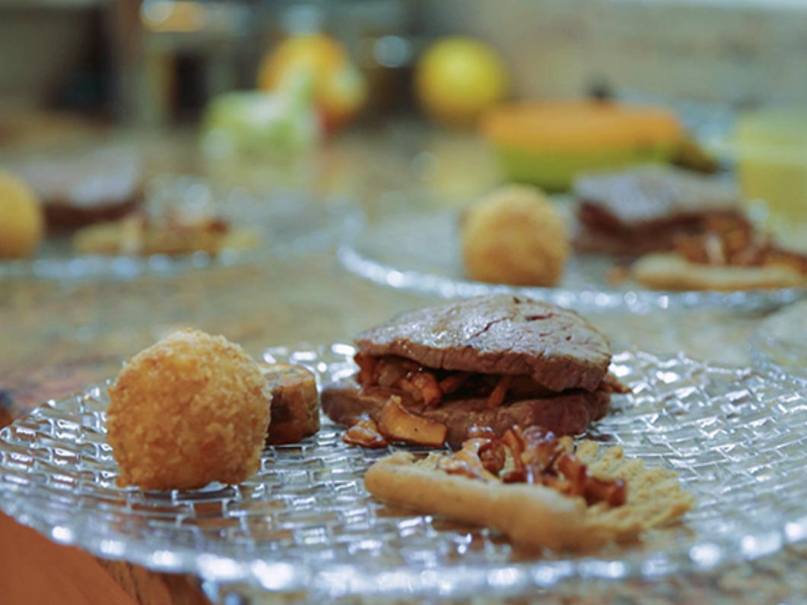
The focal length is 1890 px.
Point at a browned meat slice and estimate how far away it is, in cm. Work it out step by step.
Position in the image: (474, 410)
Edges: (321, 405), (603, 413)
Size in pixels = sqrt((603 - 321)**2 + (413 - 405)**2) = 282 px
Actual size ~ 9.1 cm
Depth = focal length * actual size / size in pixels = 1890 * 9.1 / 282 = 61.0 cm
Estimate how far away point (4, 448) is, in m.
0.576
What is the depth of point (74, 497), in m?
0.548
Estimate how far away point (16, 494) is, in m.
0.541
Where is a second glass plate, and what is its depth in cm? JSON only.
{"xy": [579, 286], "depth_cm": 84.9}
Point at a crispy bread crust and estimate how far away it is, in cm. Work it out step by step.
Position in the image: (537, 501)
Edges: (366, 487), (690, 506)
Size in pixels = sqrt((690 - 366)**2 + (506 - 487)**2) = 325 px
Actual size ~ 9.1 cm
Depth = focal length * actual size / size in pixels = 1890 * 9.1 / 325 = 52.9 cm
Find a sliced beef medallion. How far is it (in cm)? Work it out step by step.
Position in the image: (483, 368)
Edges: (324, 389), (608, 362)
Size in pixels = sqrt((608 - 324)**2 + (389 - 362)**2) = 285 px
Actual size ~ 9.3 cm
Depth = focal length * actual size / size in pixels = 1890 * 9.3 / 285 = 61.7 cm
